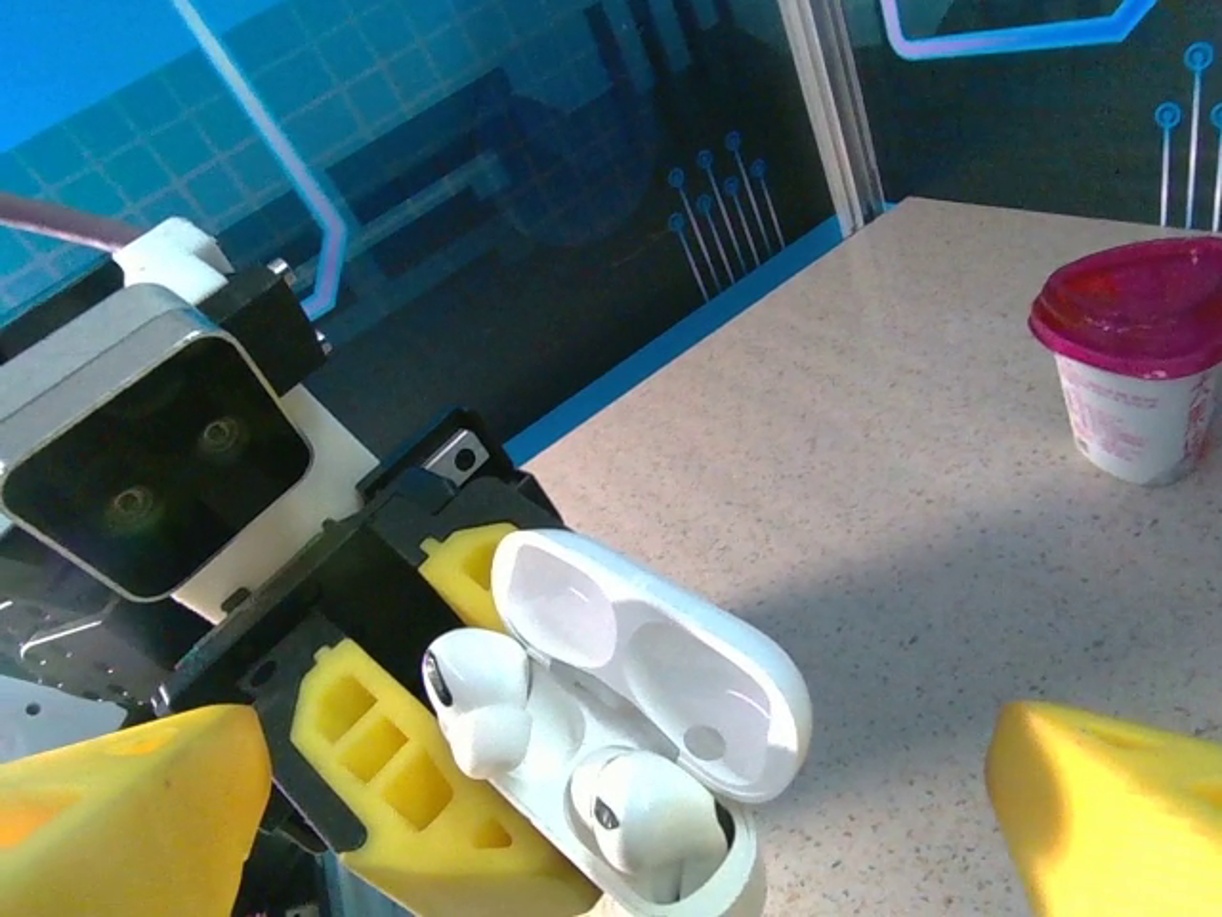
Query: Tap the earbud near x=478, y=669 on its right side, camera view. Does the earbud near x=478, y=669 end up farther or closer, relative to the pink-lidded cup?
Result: Farther
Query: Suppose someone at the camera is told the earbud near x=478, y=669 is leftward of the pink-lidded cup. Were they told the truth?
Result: Yes
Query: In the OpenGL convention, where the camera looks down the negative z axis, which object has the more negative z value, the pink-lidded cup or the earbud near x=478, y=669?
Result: The pink-lidded cup
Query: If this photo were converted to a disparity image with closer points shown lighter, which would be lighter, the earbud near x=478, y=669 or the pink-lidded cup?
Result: The earbud
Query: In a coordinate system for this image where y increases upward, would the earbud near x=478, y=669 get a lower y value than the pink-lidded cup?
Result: Yes
